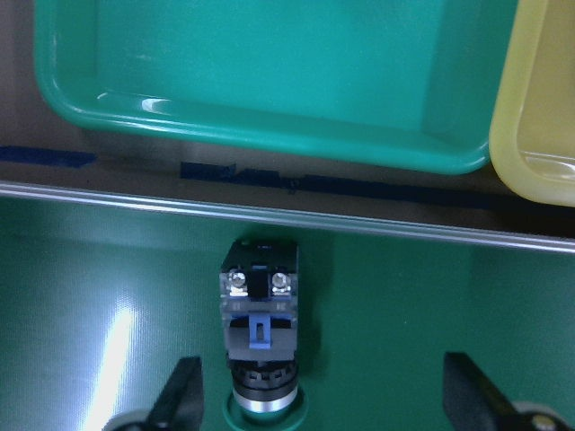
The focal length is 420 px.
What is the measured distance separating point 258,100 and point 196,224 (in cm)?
8.9

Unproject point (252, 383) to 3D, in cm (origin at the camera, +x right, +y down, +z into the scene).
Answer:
(-1.5, 7.0, 17.3)

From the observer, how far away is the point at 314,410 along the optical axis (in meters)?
0.212

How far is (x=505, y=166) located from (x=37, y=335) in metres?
0.250

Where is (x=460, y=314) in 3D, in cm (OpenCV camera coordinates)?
(8.1, 4.7, 19.7)

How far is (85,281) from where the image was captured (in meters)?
0.196

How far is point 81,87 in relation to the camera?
225mm

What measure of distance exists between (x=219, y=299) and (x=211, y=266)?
1.7 centimetres

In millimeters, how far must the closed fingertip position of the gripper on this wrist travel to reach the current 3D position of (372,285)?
50

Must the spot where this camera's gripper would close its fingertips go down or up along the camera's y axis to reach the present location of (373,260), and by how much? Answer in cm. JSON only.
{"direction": "up", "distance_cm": 3.7}

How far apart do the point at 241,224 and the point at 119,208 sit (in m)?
0.055

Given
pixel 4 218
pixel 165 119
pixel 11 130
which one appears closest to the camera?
pixel 4 218

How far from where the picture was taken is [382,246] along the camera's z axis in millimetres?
189

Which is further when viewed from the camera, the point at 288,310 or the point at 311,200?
the point at 311,200

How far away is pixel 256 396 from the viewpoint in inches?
6.81

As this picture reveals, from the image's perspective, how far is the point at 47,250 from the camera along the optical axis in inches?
7.55

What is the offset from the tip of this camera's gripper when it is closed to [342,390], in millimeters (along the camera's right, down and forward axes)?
(15, 30, 48)

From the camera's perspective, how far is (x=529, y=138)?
0.240 m

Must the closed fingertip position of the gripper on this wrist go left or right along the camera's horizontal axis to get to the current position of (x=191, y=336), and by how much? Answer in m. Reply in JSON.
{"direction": "left", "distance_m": 0.059}

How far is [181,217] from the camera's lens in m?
0.187

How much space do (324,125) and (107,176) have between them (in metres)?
0.133

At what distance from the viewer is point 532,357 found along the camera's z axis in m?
0.201

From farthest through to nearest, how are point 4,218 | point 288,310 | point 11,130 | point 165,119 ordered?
point 11,130 > point 165,119 > point 4,218 > point 288,310

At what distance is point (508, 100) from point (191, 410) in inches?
7.94

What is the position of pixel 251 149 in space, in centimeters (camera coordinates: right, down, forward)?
(-2.3, -3.9, 24.7)

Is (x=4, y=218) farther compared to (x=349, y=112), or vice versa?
(x=349, y=112)
